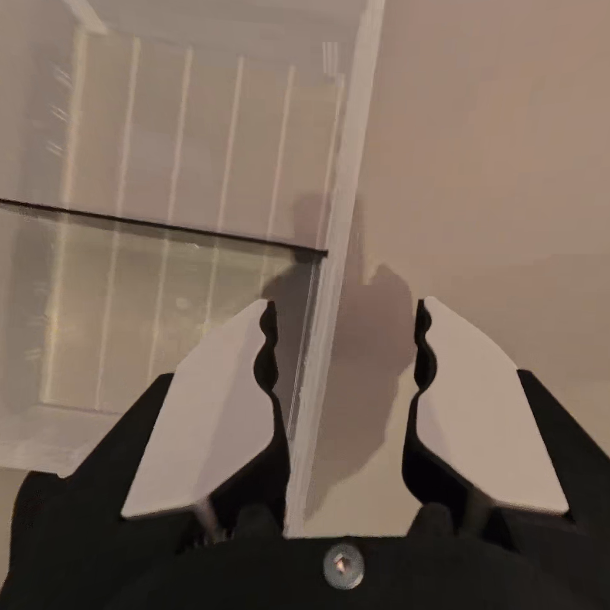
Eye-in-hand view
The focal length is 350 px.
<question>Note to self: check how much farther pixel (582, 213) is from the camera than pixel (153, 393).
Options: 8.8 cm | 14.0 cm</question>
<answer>14.0 cm</answer>
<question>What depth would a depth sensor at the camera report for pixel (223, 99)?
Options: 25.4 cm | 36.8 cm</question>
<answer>25.4 cm</answer>
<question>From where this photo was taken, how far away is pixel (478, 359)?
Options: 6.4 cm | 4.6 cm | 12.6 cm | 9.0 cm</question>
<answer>9.0 cm</answer>
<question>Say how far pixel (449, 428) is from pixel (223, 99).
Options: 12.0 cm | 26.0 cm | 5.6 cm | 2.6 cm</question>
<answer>26.0 cm</answer>
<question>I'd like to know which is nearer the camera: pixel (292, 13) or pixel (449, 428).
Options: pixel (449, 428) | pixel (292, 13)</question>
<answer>pixel (449, 428)</answer>
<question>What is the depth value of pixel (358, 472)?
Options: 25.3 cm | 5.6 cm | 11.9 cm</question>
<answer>25.3 cm</answer>
